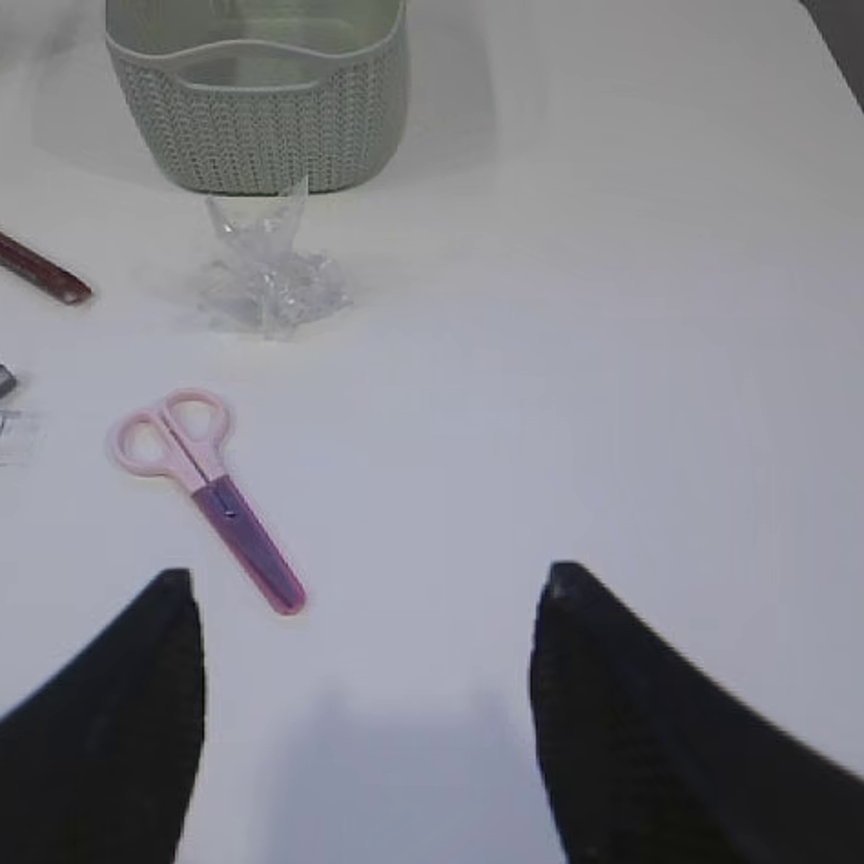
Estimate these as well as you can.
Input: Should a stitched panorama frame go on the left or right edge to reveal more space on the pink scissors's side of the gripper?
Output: left
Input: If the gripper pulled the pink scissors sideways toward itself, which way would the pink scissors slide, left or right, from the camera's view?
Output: right
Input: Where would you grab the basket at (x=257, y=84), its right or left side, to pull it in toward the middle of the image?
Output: right
